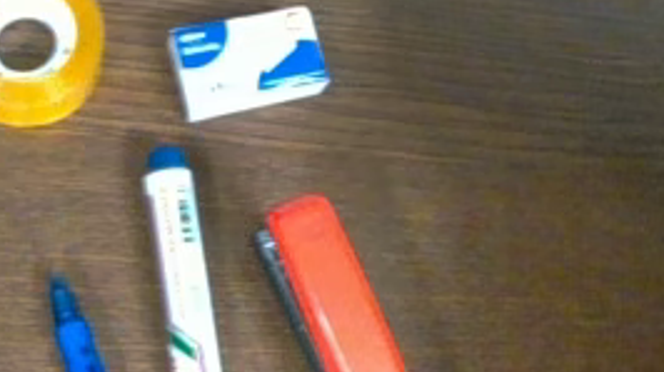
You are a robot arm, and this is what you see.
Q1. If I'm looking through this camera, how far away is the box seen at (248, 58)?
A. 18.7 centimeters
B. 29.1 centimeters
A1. B

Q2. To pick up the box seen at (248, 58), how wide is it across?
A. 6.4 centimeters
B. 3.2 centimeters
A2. B

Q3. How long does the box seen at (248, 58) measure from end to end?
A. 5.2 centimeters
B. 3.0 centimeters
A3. A

